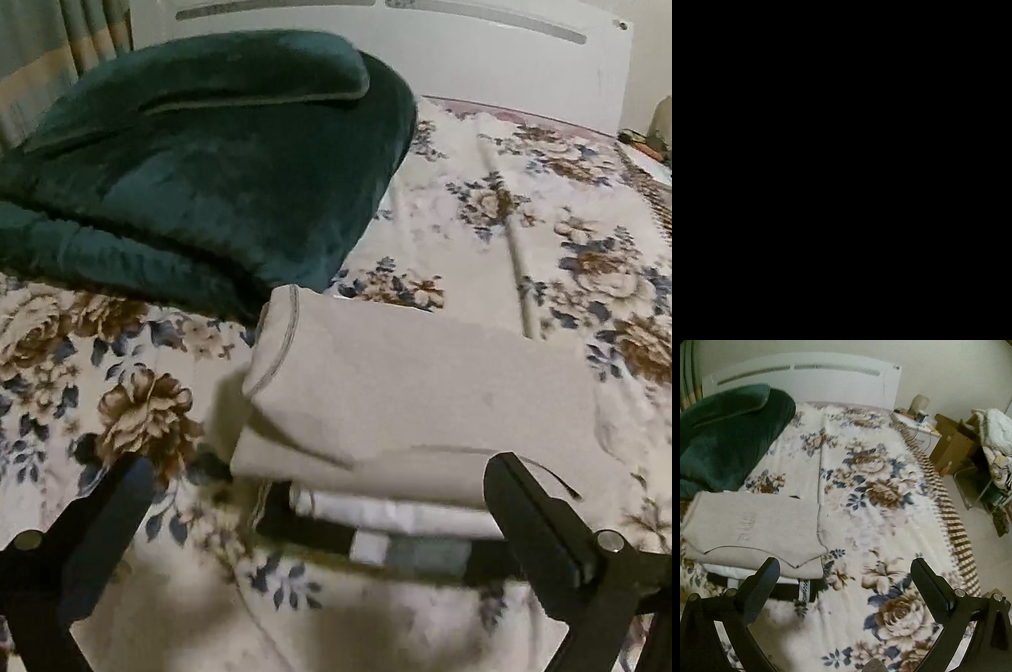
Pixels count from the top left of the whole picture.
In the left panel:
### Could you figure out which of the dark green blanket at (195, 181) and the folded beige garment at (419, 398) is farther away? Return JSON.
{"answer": "dark green blanket"}

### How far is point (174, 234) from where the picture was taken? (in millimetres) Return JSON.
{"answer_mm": 474}

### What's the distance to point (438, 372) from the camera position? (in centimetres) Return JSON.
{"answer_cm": 30.8}

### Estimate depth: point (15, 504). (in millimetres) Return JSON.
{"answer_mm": 344}

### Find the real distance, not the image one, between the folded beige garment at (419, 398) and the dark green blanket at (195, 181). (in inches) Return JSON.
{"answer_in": 15.5}

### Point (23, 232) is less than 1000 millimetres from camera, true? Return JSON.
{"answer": true}

